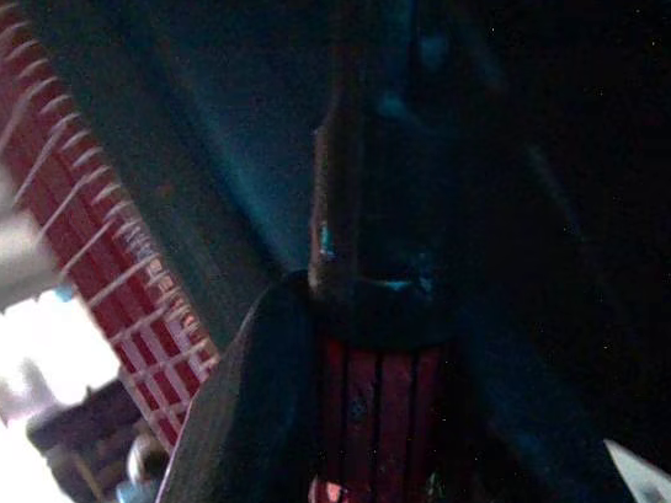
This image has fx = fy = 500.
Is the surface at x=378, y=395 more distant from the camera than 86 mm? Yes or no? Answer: no
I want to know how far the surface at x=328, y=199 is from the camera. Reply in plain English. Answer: 65 mm.
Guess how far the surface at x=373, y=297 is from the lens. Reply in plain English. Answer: Roughly 65 mm from the viewpoint.
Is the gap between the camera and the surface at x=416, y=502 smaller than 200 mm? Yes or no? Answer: yes
